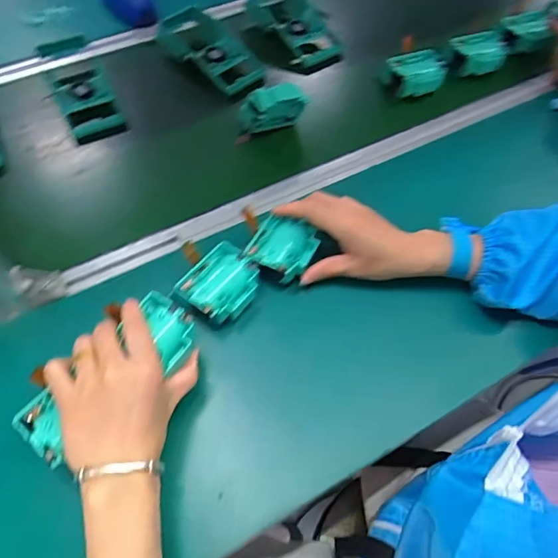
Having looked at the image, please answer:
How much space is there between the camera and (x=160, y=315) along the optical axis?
16.67 inches

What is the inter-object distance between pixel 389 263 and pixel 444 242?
0.063m

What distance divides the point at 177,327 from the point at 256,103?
0.338 m

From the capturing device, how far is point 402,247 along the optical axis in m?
0.484

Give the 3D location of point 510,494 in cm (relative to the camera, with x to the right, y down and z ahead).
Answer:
(10.5, 9.8, 21.0)

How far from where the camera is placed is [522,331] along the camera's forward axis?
486 millimetres

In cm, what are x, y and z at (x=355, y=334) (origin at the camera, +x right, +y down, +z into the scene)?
(8.7, 6.4, 53.4)

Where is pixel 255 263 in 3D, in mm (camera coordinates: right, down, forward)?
(-25, -16, 485)

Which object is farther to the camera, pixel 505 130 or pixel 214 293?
pixel 505 130

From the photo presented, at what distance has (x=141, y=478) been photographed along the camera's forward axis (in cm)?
34.1

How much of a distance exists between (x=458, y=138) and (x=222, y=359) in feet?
1.413

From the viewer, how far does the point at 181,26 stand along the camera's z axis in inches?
30.48

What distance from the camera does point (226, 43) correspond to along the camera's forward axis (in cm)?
75.0

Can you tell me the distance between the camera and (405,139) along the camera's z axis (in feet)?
2.062

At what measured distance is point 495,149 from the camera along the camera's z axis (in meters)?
0.622

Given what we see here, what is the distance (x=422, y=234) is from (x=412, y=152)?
169mm

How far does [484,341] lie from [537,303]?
70 millimetres

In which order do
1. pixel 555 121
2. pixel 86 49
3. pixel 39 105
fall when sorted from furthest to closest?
pixel 86 49 → pixel 39 105 → pixel 555 121

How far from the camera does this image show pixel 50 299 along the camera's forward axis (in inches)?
19.70

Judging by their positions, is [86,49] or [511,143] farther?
[86,49]

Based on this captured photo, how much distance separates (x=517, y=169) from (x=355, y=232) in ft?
0.970

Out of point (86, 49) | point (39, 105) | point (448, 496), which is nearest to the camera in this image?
point (448, 496)

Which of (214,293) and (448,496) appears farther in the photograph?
(214,293)
